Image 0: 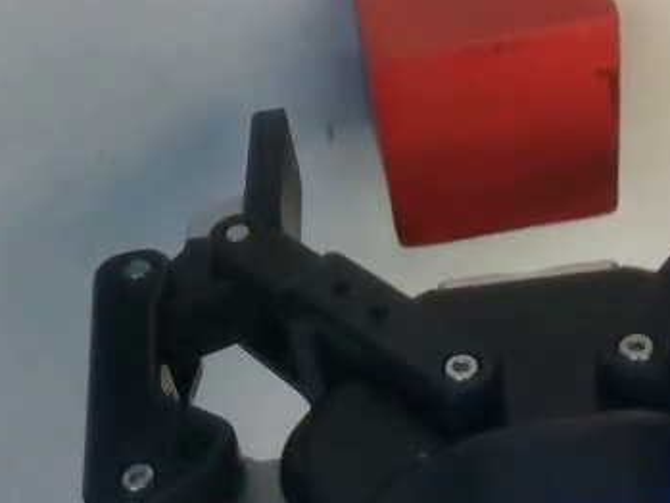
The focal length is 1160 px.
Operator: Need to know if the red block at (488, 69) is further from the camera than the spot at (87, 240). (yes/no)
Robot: no
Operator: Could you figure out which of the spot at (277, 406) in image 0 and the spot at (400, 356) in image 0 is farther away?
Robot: spot at (277, 406) in image 0
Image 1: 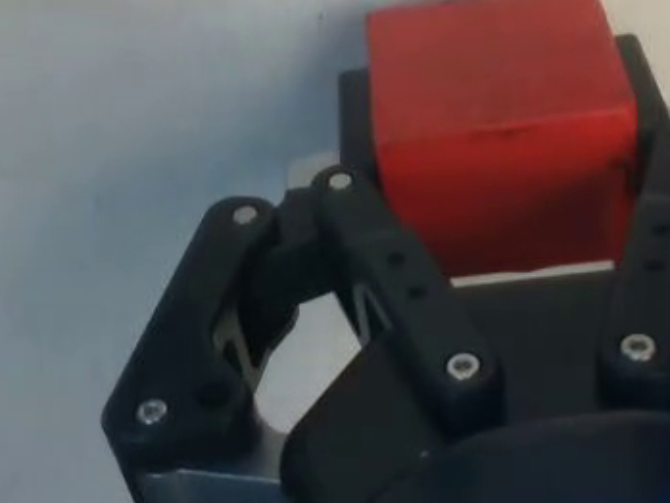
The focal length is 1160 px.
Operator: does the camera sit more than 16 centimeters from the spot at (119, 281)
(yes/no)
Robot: yes
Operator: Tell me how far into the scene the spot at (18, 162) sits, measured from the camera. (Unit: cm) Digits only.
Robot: 28.7
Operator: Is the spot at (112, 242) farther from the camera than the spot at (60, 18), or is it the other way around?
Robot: spot at (112, 242)
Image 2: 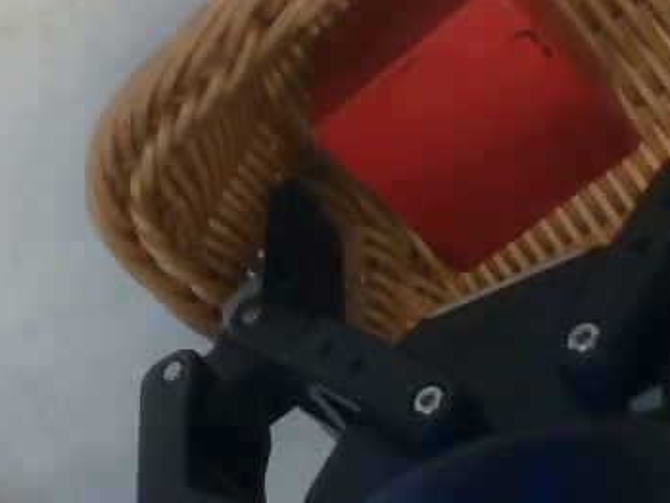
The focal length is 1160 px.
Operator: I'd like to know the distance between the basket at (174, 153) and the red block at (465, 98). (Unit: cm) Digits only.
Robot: 6.3
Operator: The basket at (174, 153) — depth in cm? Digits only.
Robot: 24.7
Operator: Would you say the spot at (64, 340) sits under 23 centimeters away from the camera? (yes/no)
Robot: no
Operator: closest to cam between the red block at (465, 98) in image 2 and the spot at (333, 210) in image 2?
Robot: red block at (465, 98) in image 2
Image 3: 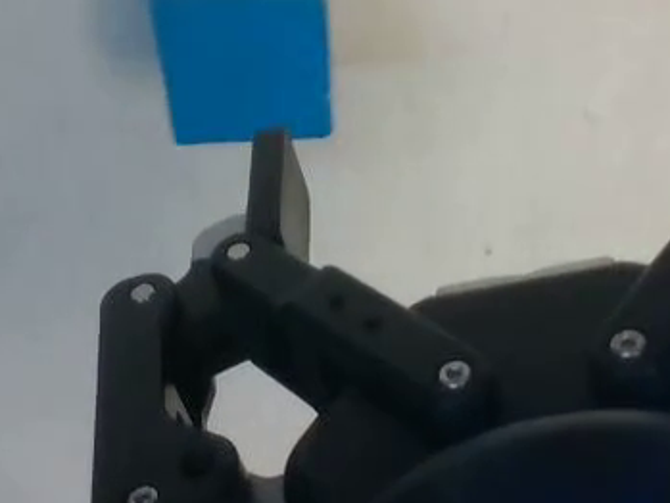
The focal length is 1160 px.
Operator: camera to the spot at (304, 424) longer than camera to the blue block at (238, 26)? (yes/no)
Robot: yes
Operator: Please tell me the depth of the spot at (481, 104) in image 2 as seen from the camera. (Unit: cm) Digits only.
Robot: 23.2
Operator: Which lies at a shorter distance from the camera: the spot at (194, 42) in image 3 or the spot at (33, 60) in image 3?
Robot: spot at (194, 42) in image 3
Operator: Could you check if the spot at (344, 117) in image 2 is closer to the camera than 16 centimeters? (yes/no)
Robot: no
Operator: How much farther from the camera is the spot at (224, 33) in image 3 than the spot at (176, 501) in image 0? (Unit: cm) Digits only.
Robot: 18.4
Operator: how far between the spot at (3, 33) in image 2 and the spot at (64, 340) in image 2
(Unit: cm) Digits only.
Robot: 10.0
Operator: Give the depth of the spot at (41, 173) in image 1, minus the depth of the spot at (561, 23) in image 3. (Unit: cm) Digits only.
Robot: -9.6
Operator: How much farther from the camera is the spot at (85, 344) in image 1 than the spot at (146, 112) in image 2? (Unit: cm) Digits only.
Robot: 9.7
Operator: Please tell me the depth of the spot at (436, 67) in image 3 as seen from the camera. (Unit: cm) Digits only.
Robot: 39.5
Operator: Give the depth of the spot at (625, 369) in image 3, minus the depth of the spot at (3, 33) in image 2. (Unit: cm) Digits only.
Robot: -16.2
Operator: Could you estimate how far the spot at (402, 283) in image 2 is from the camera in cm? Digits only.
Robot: 31.5
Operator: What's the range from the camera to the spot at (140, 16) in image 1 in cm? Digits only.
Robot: 26.4
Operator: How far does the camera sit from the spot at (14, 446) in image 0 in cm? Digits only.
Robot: 35.6
